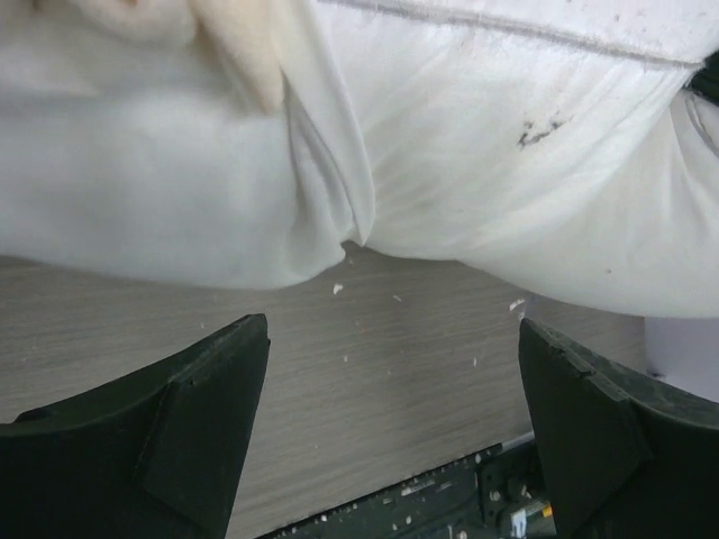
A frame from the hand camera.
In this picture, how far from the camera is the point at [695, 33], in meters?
0.185 m
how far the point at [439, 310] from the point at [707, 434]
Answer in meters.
0.437 m
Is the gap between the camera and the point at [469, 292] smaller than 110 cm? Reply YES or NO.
YES
